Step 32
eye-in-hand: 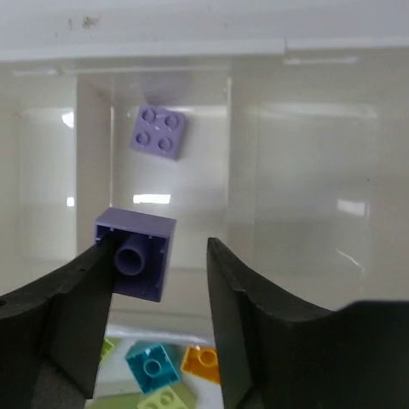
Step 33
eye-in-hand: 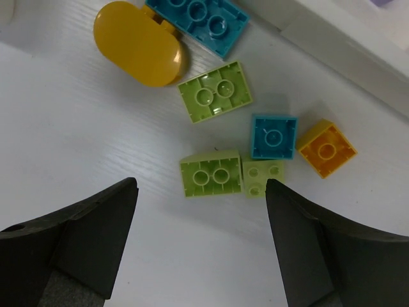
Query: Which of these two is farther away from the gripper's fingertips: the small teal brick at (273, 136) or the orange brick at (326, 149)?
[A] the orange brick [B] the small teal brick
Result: [A] the orange brick
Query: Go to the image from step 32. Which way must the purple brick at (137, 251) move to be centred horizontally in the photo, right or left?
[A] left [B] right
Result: [B] right
